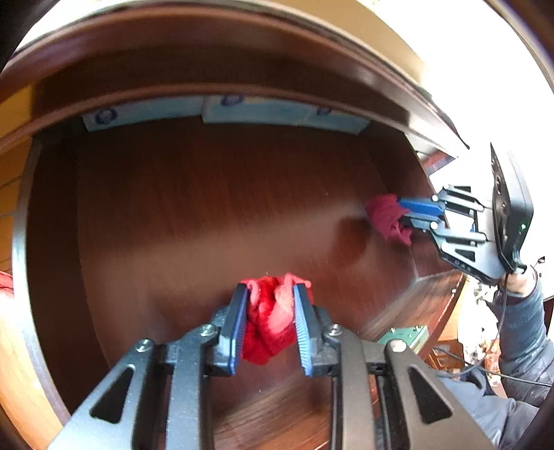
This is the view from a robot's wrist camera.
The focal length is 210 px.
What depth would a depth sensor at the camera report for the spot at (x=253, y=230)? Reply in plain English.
The range from the camera to the spot at (x=253, y=230) is 17.2cm.
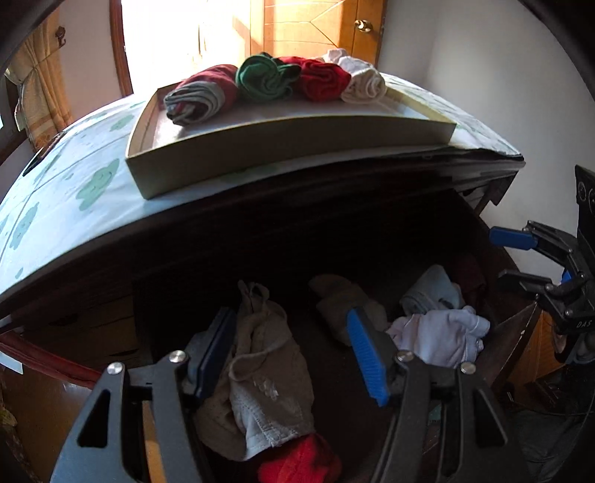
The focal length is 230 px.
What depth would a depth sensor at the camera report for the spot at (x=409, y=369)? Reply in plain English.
The range from the camera to the spot at (x=409, y=369) is 6.5cm.
